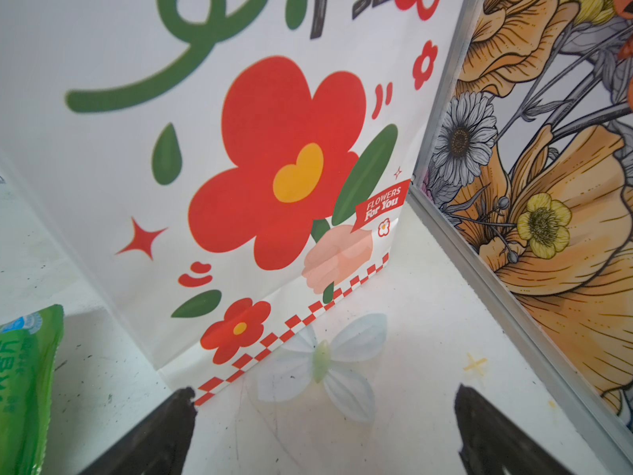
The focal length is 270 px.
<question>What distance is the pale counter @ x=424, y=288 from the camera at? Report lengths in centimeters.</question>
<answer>26.0</answer>
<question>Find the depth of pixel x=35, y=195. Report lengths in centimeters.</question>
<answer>7.1</answer>
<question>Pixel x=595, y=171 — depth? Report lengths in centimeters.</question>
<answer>23.6</answer>
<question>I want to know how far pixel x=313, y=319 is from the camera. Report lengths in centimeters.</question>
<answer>22.6</answer>
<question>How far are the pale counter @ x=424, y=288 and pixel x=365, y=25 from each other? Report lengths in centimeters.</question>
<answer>21.3</answer>
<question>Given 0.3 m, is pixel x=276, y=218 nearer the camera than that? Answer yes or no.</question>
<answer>yes</answer>
